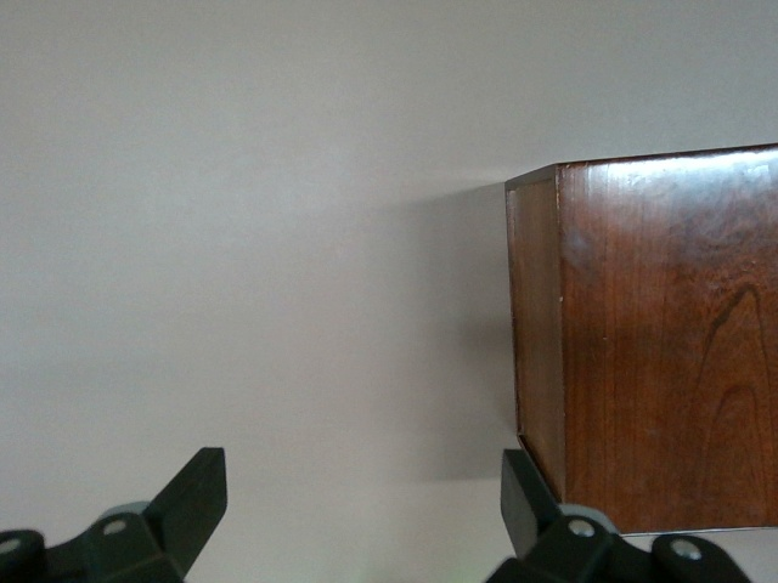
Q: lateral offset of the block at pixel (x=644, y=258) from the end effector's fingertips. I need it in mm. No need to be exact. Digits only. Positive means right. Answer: 222
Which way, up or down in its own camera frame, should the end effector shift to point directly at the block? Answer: up
